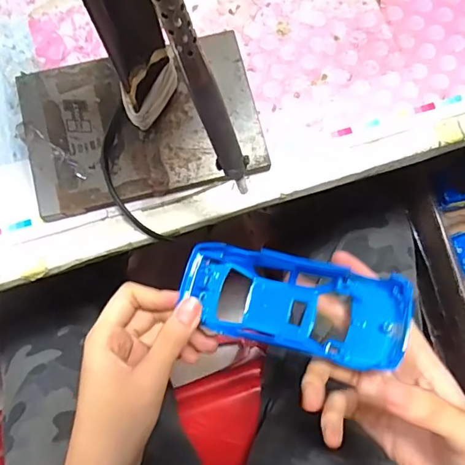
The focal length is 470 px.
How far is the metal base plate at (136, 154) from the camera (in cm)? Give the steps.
Edge pixels: (27, 151), (255, 103)
True size ≈ 15.1 cm
Size in the image = √((255 - 27)² + (151 - 103)²) = 233 px
Distance from the camera = focal length · true size / size in the image = 470 · 15.1 / 233 = 30.5 cm
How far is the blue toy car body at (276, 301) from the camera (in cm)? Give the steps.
Edge pixels: (179, 286), (409, 330)
True size ≈ 14.1 cm
Size in the image = √((409 - 179)² + (330 - 286)²) = 234 px
Distance from the camera = focal length · true size / size in the image = 470 · 14.1 / 234 = 28.3 cm
